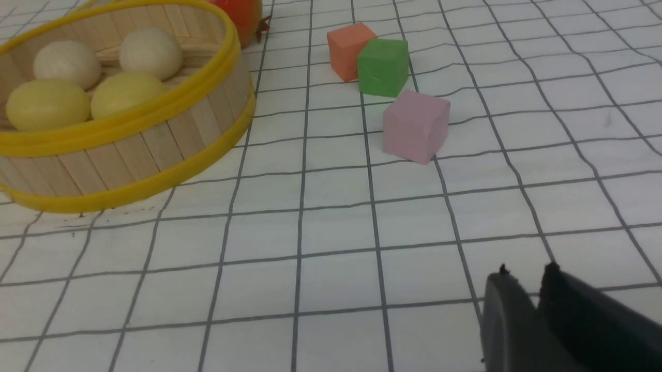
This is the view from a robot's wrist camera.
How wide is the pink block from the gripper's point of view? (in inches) About 1.9 inches, judging by the image.
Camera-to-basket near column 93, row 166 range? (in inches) That's 12.3 inches.
